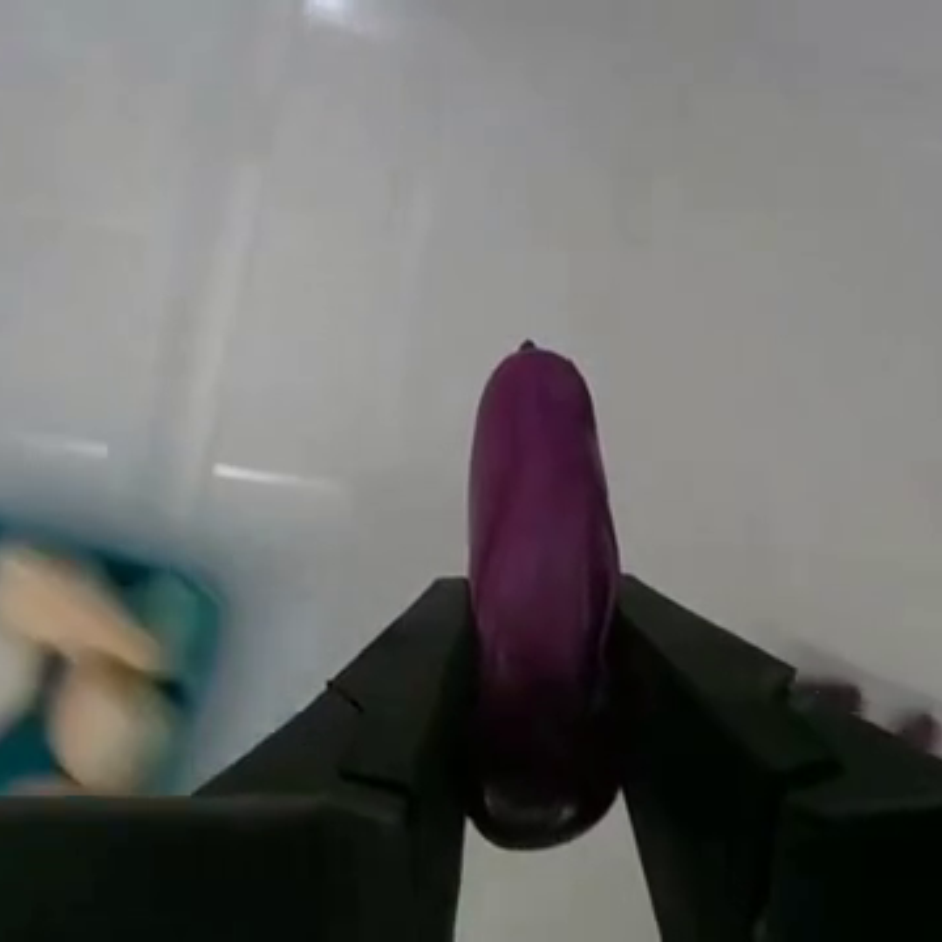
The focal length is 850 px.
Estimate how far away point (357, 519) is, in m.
0.327
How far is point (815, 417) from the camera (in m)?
0.345
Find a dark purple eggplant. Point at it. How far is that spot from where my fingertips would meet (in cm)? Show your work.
Where the fingertips would meet: at (528, 628), depth ≈ 11.0 cm
Dark purple eggplant: at (545, 561), depth ≈ 8.7 cm
Ahead = object depth - fingertip depth = 8.7 - 11.0 = -2.3 cm
Right of the fingertips ≈ 0.0 cm
Down from the fingertips ≈ -1.1 cm
Distance = sqrt(ahead^2 + right^2 + down^2) = sqrt((-2.3)^2 + 0.0^2 + (-1.1)^2) = 2.5 cm
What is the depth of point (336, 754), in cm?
6.2
